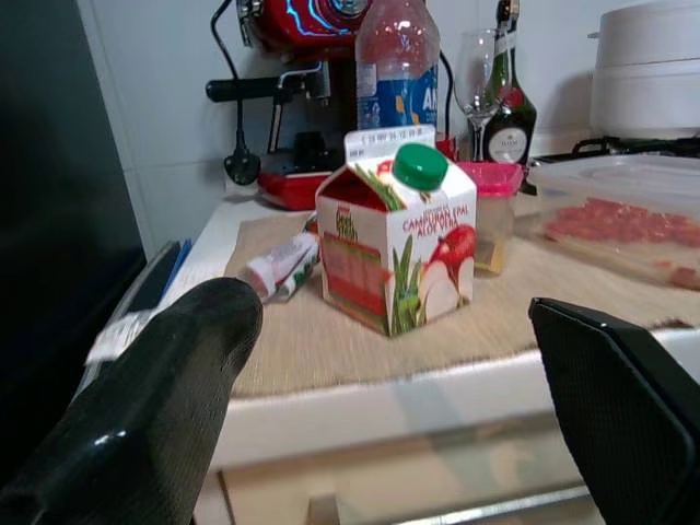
For this image, determine the depth of point <418, 45>. Answer in inches. Return JSON.
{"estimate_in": 13.0}

What depth would a depth sensor at the camera report for the small tube at pixel <282, 266> in inches? Return JSON.
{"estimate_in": 11.9}

Please tell me whether point <559, 418> or point <620, 62> is farther from the camera. Return JSON.
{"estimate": "point <620, 62>"}

Please report the distance between the lens and point <614, 26>. Answer in inches. Return JSON.
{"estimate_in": 23.0}

